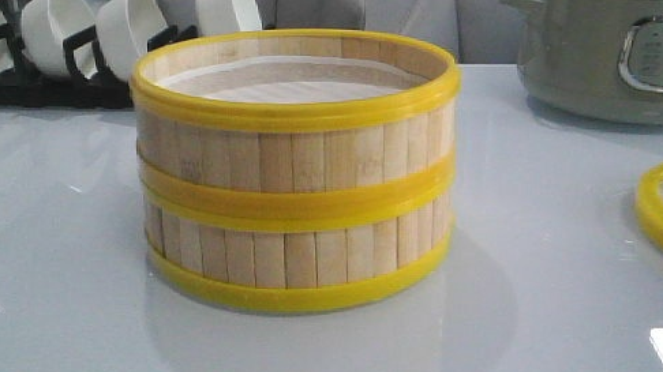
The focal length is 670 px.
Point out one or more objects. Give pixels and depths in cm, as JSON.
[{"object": "grey-green electric cooking pot", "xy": [603, 59], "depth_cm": 65.9}]
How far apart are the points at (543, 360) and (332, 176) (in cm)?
15.3
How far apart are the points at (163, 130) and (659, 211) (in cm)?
34.7
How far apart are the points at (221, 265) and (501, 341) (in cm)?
16.8
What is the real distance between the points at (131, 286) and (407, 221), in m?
0.184
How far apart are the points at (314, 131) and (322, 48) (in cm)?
21.2
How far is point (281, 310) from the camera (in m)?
0.399
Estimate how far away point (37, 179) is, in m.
0.598
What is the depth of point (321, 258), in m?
0.389
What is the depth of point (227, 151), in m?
0.369
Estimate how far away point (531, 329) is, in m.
0.392
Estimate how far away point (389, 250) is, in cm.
40.6
